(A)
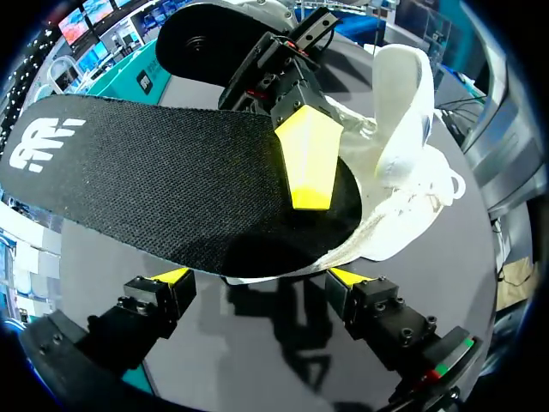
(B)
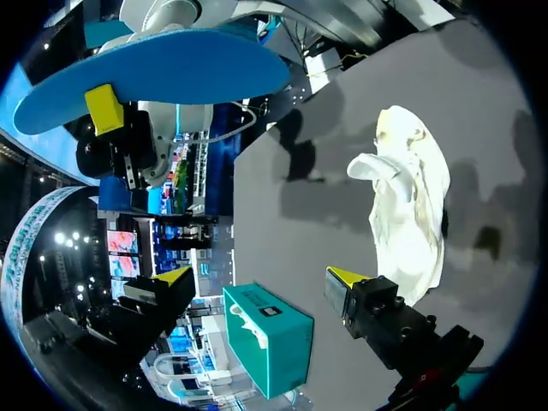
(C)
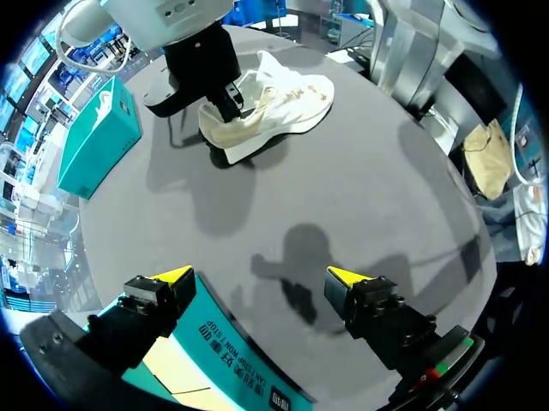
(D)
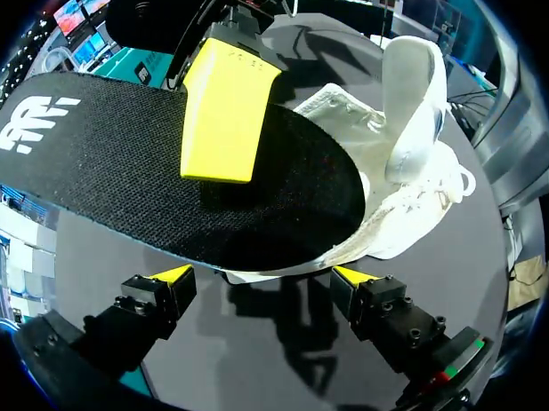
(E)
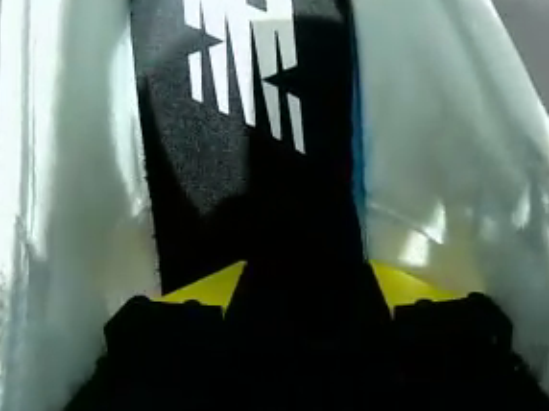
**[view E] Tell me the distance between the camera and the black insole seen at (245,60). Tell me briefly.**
9.7 cm from the camera.

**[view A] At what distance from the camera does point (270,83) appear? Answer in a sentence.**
Point (270,83) sits about 9.0 cm away.

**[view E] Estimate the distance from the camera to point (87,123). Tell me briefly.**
Roughly 8.0 cm.

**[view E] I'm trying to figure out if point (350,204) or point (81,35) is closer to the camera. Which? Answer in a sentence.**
That's point (81,35).

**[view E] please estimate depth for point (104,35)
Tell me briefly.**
Maybe 8.3 cm.

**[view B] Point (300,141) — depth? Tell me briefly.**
Looks like 47.8 cm.

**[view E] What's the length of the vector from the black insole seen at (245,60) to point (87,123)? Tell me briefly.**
Roughly 4.2 cm.

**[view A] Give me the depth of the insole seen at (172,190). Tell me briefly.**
5.3 cm or so.

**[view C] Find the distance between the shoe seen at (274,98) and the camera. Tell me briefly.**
Depth: 24.9 cm.

